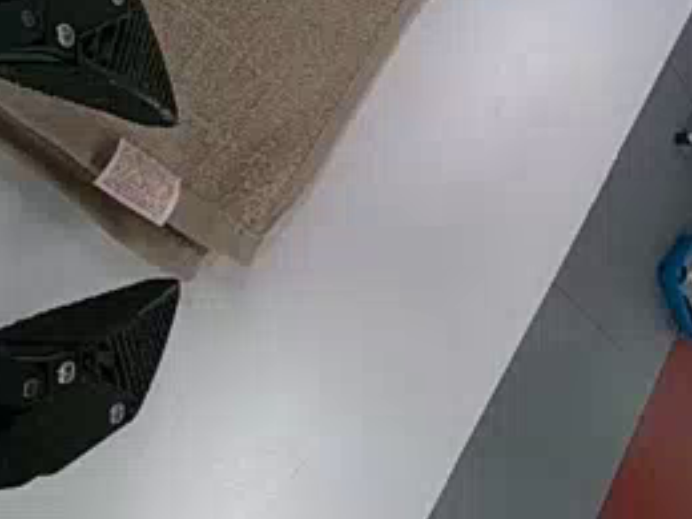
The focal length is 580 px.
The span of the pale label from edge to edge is 26 mm.
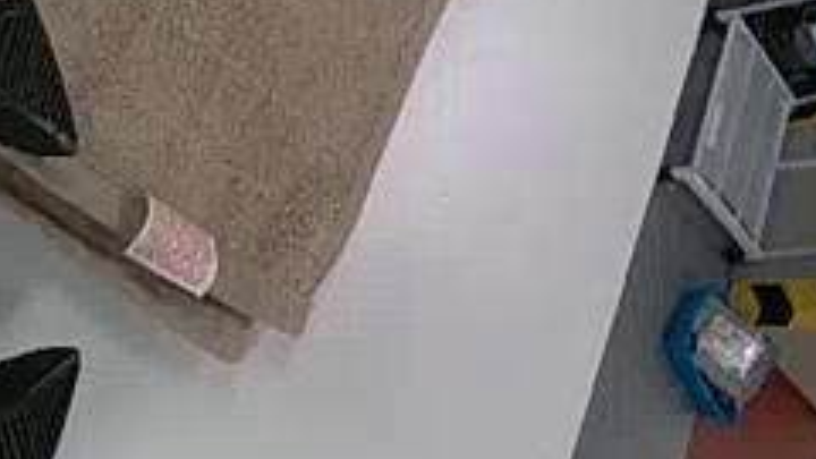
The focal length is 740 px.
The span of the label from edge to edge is 19 mm.
